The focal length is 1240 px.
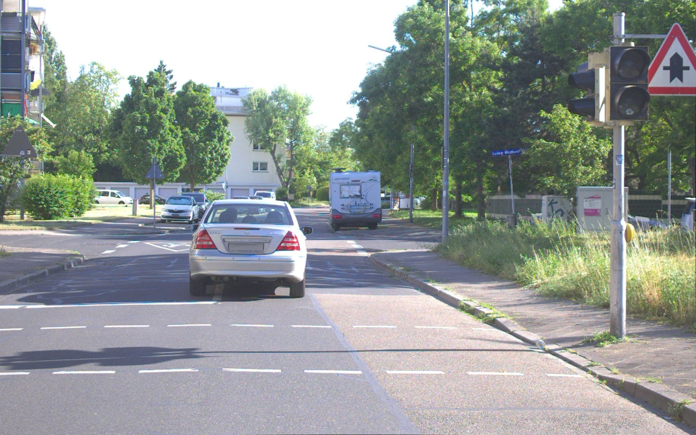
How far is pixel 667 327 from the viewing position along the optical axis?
14.0 m

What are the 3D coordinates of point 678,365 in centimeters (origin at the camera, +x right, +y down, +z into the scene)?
(301, 137, 1125)

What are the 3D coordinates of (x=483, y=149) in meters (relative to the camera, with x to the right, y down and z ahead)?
(5.48, -2.52, 49.66)

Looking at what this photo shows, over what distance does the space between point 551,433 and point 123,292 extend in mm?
12193

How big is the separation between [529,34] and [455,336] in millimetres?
42817

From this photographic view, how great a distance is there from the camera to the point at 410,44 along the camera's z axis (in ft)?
179

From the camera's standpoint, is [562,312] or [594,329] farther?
[562,312]

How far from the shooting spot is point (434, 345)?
12.9 meters

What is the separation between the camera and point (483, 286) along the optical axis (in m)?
21.0

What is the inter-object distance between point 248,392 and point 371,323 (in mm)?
5470

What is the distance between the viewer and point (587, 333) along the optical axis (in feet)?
45.9

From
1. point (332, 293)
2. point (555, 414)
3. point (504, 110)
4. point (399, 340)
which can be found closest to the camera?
point (555, 414)

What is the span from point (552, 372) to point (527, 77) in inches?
1482

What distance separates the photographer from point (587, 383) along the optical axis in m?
10.6

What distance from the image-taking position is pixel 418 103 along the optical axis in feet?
189

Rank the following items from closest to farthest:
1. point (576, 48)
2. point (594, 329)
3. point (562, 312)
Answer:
point (594, 329)
point (562, 312)
point (576, 48)

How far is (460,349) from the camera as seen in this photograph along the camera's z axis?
12.7 metres

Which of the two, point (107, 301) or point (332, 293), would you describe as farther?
point (332, 293)

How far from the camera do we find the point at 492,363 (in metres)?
11.8

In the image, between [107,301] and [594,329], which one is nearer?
[594,329]

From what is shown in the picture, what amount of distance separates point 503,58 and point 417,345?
38.4 metres

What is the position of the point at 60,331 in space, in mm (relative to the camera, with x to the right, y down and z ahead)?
(-3198, 1317, 13916)

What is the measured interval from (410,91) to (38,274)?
3447 cm
